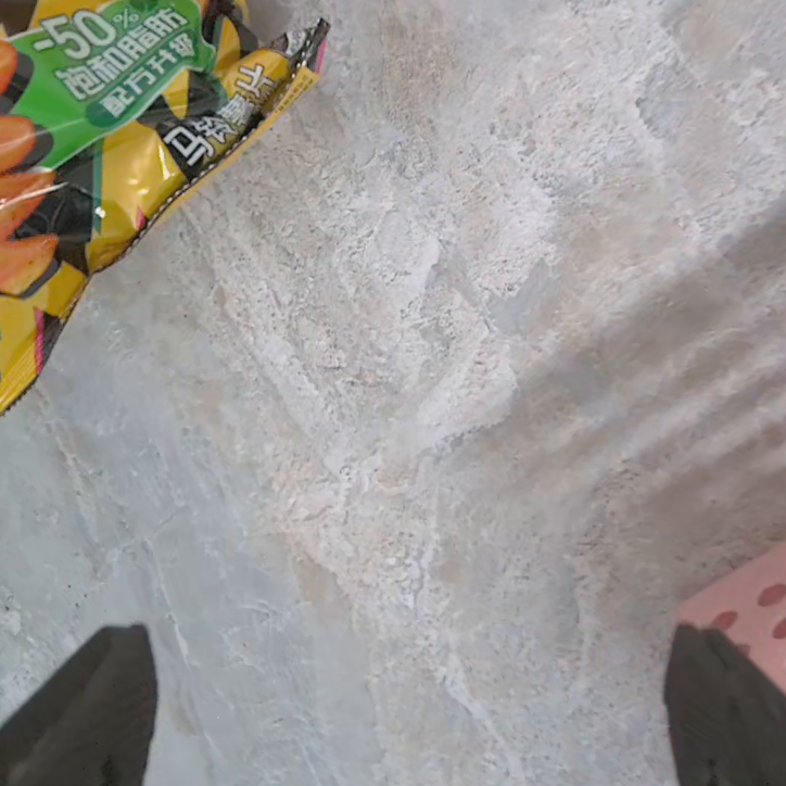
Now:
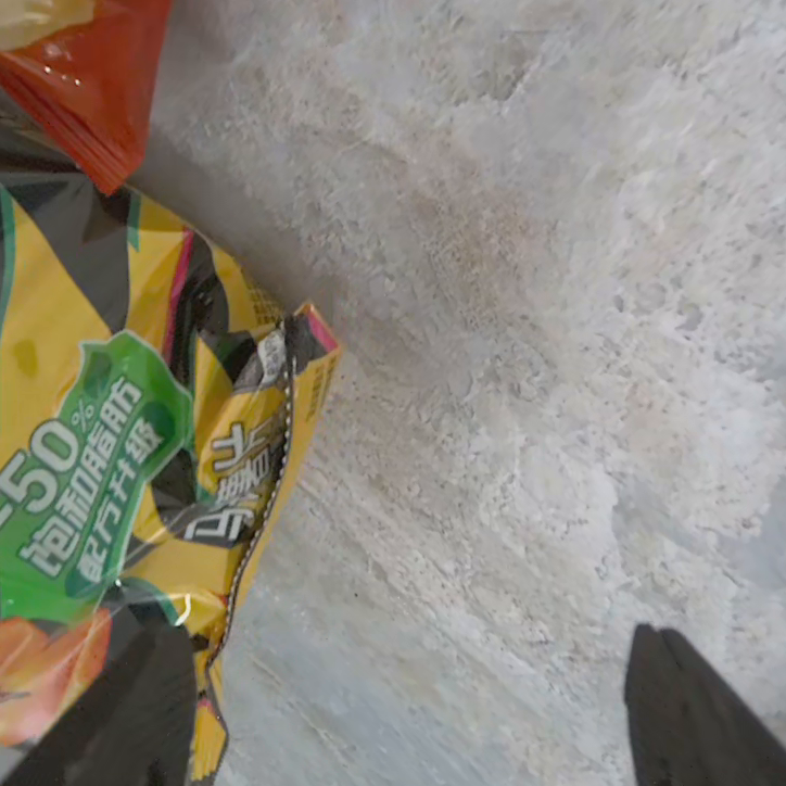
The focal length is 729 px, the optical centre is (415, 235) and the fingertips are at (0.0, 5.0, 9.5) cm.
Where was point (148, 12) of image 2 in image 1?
out of view
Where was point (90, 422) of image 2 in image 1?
[133, 24]
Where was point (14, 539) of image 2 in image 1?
[52, 62]
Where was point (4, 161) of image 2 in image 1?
out of view
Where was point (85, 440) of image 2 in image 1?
[125, 32]
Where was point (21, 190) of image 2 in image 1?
out of view
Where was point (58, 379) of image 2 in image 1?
out of view
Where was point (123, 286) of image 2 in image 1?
out of view
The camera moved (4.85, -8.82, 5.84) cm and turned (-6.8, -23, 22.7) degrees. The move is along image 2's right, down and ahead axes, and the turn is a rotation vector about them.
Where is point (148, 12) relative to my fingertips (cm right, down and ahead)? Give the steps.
In image 1: out of view, so can't triangulate
Depth ≈ 13.7 cm
Right of the camera ≈ -5.0 cm
Down from the camera ≈ -3.9 cm
Offset = (right, down, depth) - fingertips = (-5.0, -3.9, 13.7) - (0.0, 5.0, 9.5) = (-5.0, -8.9, 4.2) cm
Between the fingers? no
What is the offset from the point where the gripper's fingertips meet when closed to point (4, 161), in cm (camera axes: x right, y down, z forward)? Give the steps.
In image 1: out of view, so can't triangulate
Depth ≈ 15.0 cm
Right of the camera = (x - centre x) · depth / focal length = (4 - 415) · 15.0 / 729 = -8.5 cm
Down from the camera = (y - centre y) · depth / focal length = (161 - 235) · 15.0 / 729 = -1.5 cm
Offset = (right, down, depth) - fingertips = (-8.5, -1.5, 15.0) - (0.0, 5.0, 9.5) = (-8.5, -6.5, 5.5) cm
Between the fingers? no
